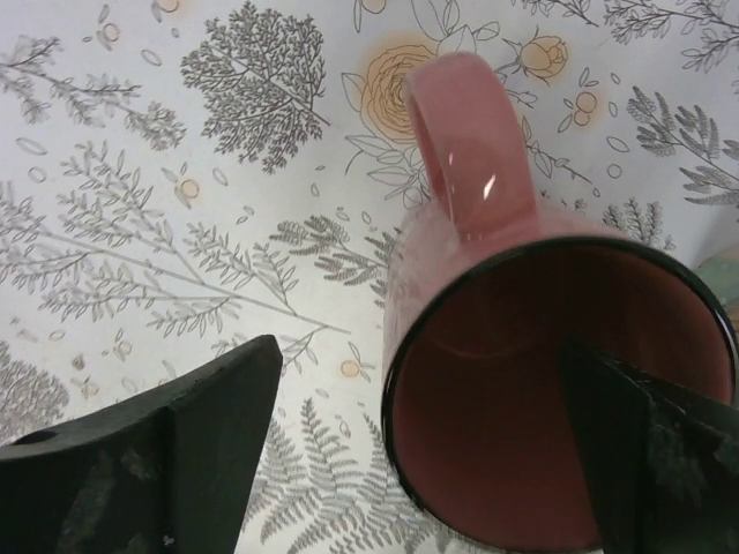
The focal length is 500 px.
In terms of depth, which comes first from the camera: the point at (x=702, y=49) or the point at (x=107, y=461)?
Answer:
The point at (x=107, y=461).
How far back from the lens is the point at (x=628, y=31) (inches)?
Answer:
7.6 inches.
Along the viewing direction, how far away is the point at (x=588, y=521) (inches)?
Answer:
5.0 inches.
Work out how far the point at (x=628, y=31) is from the point at (x=69, y=91). In inches, please.
Answer:
8.9 inches.
From the viewpoint of this shot, is the point at (x=69, y=91) under 20 inches away? (yes/no)
Answer:
Yes.
From the camera, how far is the point at (x=239, y=208) (inches)?
Answer:
8.7 inches.
Say whether the point at (x=669, y=469) is located less than 1.3 inches from the camera that shot this. (yes/no)
Answer:
No.
What's the as-the-crow-flies distance from the point at (x=107, y=461) to the point at (x=239, y=208) (inches)?
Answer:
6.3 inches.
